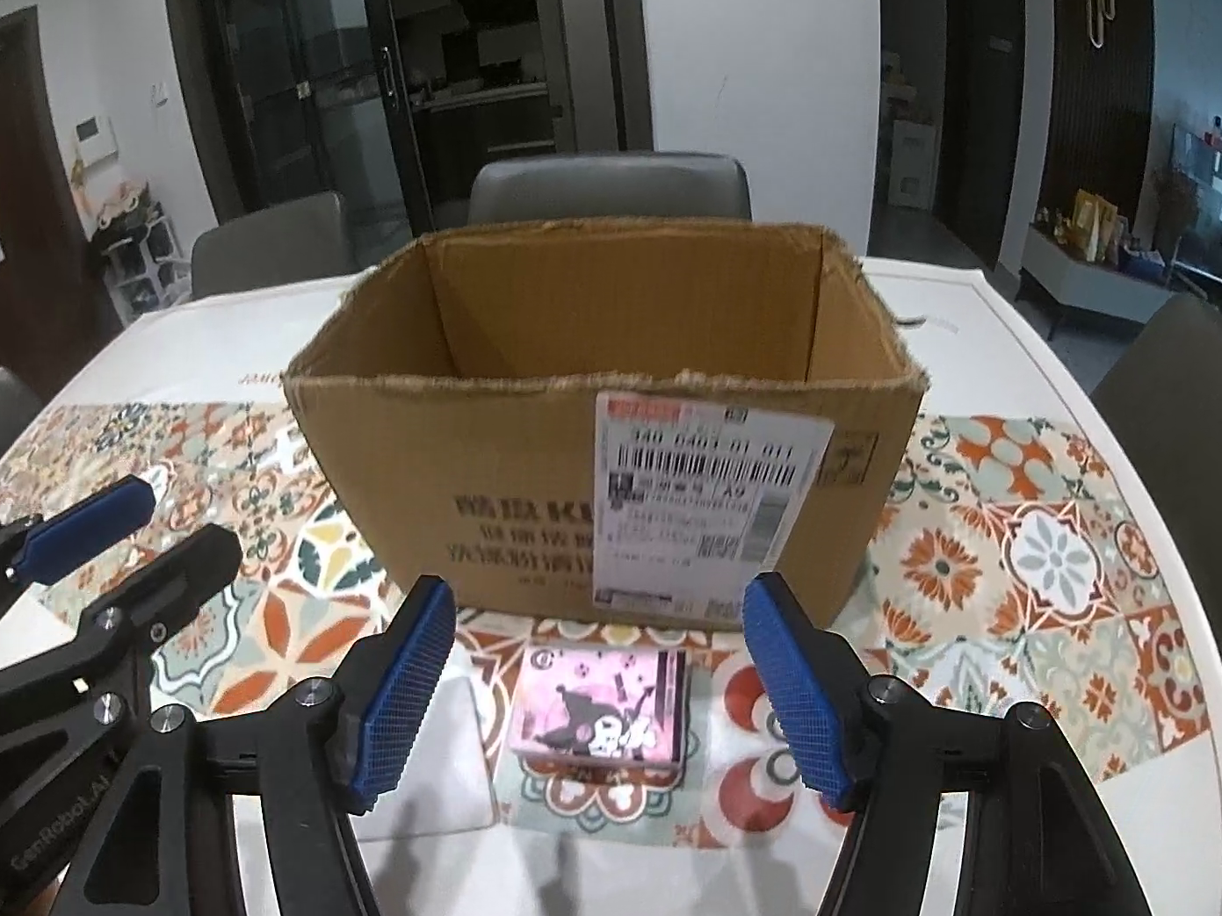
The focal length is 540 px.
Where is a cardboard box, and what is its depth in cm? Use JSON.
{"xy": [582, 475], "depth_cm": 18.4}
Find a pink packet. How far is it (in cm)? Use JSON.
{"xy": [600, 711], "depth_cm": 20.0}
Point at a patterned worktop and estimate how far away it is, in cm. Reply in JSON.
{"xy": [1030, 563], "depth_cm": 24.5}
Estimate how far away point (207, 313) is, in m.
0.692
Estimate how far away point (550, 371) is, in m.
0.333
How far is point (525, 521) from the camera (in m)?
0.207
